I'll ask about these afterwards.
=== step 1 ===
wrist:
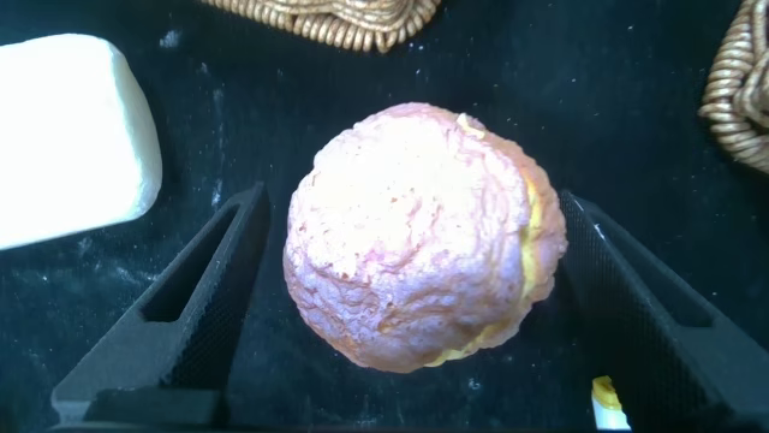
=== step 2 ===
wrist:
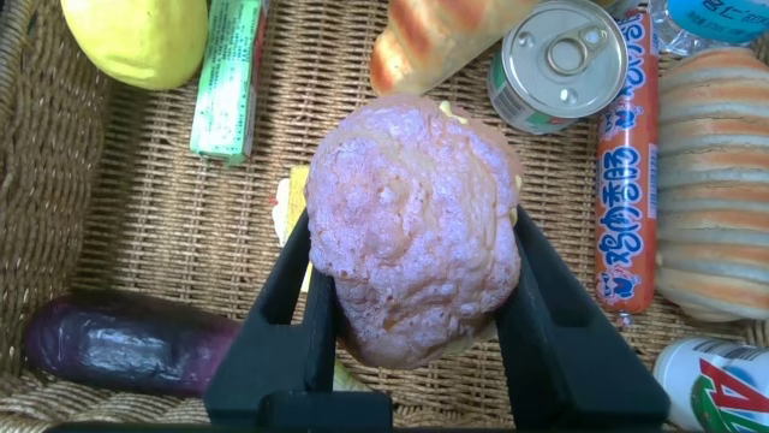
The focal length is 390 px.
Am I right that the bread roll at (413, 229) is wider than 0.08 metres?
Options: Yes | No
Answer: No
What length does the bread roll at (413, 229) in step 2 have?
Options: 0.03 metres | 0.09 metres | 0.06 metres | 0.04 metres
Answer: 0.06 metres
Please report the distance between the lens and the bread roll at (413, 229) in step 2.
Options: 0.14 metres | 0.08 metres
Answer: 0.08 metres
